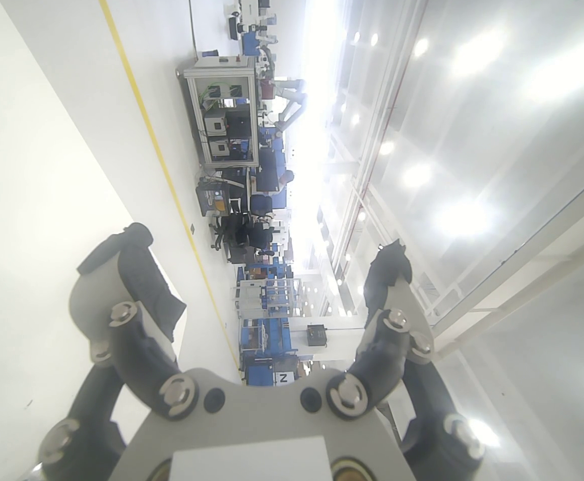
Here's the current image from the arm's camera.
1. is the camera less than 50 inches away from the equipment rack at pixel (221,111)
no
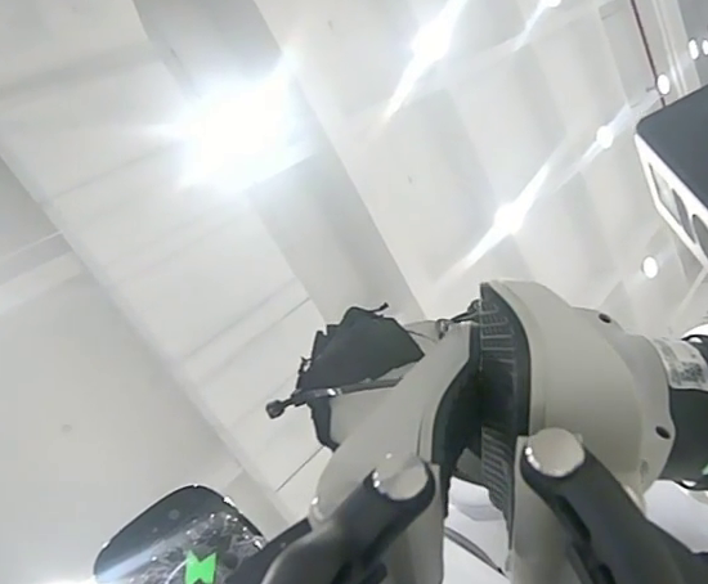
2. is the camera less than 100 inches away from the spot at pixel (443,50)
no
